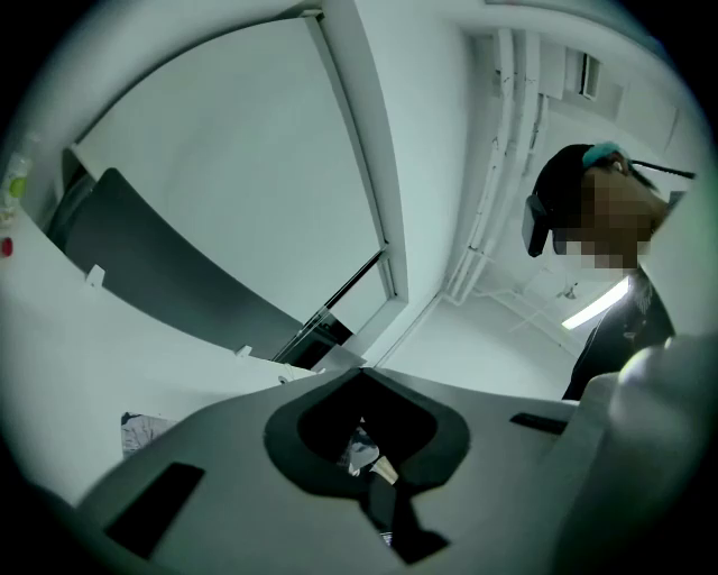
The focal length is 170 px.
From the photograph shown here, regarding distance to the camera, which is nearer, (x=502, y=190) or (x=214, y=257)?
(x=214, y=257)

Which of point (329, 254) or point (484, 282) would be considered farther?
point (484, 282)

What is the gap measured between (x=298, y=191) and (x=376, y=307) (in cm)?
139.4

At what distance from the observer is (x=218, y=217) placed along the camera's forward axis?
1.410ft

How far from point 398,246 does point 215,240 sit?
102.4cm

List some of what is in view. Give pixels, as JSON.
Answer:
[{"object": "mat", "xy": [139, 430]}]

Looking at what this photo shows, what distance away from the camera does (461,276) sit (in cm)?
230.1

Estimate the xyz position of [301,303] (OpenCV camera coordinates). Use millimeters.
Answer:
(-322, 86, 914)

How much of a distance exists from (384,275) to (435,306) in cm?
187.2

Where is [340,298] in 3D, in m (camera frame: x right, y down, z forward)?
(-0.137, 0.073, 1.244)

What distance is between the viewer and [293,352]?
120.5 cm

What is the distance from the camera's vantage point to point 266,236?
0.59 m

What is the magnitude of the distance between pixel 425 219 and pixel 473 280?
161.5 cm

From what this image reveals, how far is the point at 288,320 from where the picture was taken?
64.9cm

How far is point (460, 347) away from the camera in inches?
100.67

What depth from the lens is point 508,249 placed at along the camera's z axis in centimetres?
207.9

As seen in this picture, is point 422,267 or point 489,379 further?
point 489,379

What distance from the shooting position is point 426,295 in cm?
234.1
